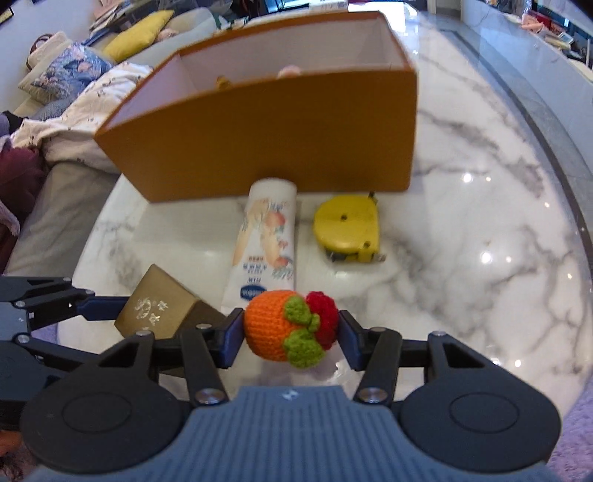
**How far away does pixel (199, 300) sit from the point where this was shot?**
157 mm

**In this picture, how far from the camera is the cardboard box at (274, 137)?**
197 mm

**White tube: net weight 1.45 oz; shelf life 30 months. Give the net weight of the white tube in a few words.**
1.45 oz

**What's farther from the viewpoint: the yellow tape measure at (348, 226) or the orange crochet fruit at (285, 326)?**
the yellow tape measure

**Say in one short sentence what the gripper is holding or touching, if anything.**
The gripper is holding an orange and red crocheted item with green leaves.

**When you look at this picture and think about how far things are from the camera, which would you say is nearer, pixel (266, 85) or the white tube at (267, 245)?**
pixel (266, 85)

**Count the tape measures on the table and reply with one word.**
One

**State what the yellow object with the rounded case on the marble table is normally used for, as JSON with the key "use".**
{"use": "measuring lengths"}

